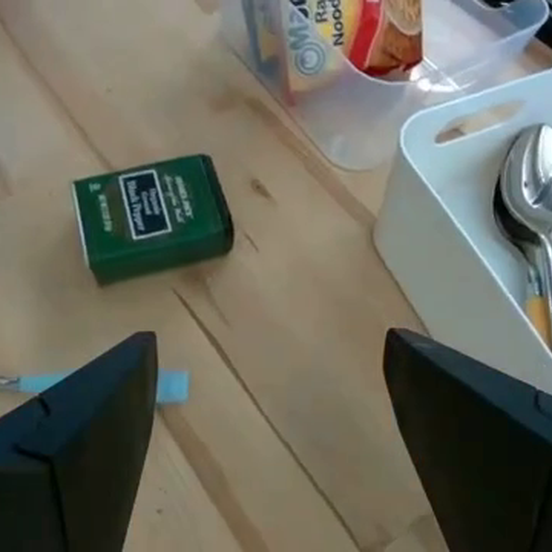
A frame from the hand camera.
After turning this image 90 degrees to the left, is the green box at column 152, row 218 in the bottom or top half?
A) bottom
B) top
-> A) bottom
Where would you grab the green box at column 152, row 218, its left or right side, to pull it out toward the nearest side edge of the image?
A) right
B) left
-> B) left
